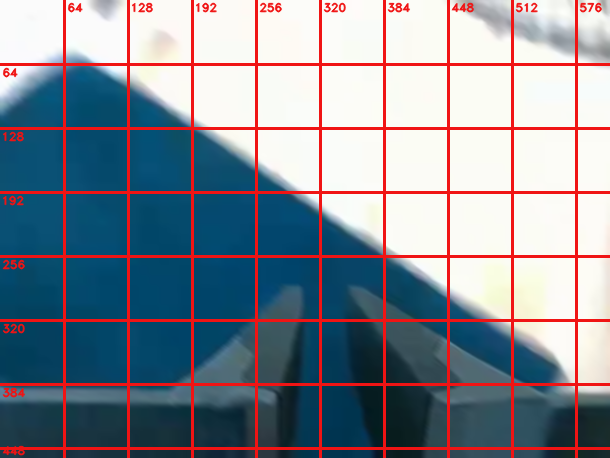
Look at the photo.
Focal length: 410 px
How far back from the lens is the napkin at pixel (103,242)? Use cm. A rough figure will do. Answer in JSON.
{"estimate_cm": 16}
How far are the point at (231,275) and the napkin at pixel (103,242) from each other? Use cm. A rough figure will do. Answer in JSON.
{"estimate_cm": 5}
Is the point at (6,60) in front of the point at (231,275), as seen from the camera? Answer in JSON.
{"estimate": false}
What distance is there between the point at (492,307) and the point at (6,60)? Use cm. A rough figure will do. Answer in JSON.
{"estimate_cm": 25}
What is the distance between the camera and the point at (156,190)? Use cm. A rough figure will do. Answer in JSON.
{"estimate_cm": 17}
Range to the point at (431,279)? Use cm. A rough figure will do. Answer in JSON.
{"estimate_cm": 18}
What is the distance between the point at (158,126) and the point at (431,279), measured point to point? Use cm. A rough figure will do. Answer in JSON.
{"estimate_cm": 14}
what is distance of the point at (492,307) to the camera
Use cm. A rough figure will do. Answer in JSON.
{"estimate_cm": 18}
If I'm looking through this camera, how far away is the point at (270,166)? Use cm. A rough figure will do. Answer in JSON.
{"estimate_cm": 19}
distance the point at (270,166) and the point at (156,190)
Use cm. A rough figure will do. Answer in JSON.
{"estimate_cm": 5}
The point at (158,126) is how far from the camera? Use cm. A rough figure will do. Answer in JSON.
{"estimate_cm": 18}
